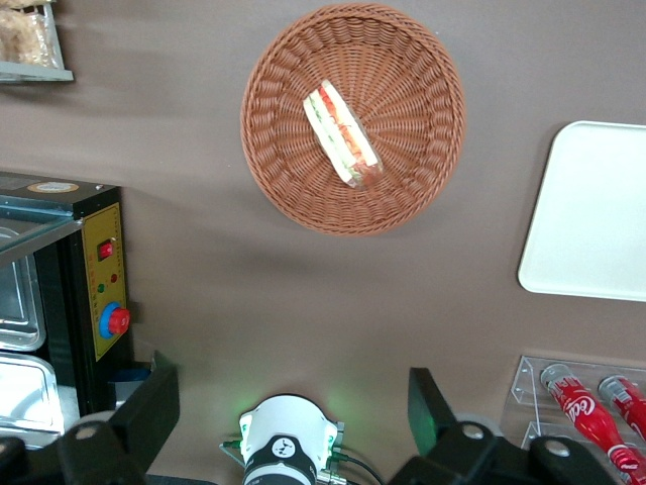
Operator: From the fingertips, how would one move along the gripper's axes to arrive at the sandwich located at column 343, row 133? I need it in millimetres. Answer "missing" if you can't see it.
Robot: 36 right; 137 up; 343 forward
